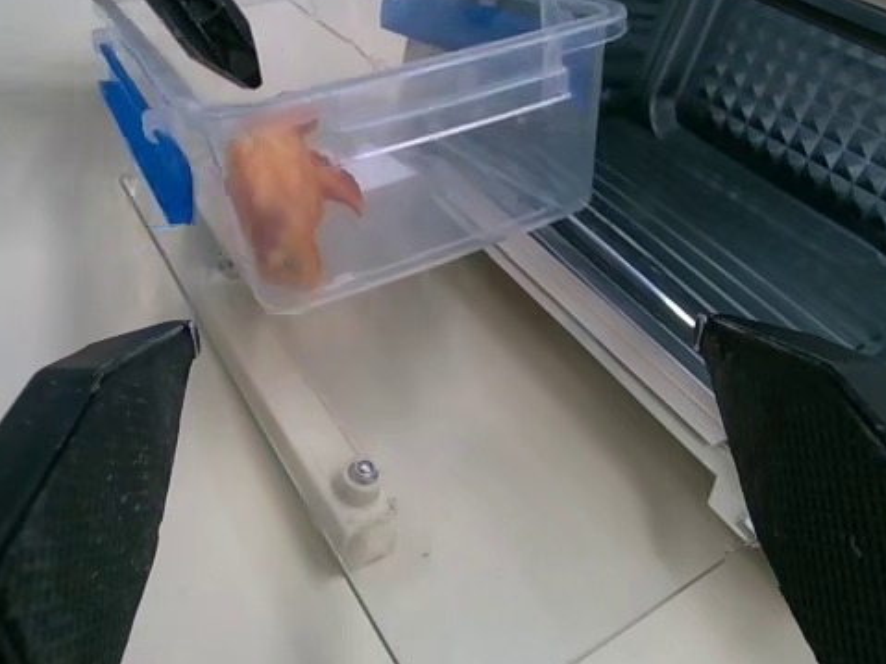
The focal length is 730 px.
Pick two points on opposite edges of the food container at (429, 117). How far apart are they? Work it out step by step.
Actual size ~ 15.2 cm
Endpoints: (137, 161), (596, 93)
Size in pixels = sqrt((596 - 137)**2 + (161 - 93)**2) = 464 px
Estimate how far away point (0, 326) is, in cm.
27.2
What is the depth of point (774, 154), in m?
0.420
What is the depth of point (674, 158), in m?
0.451
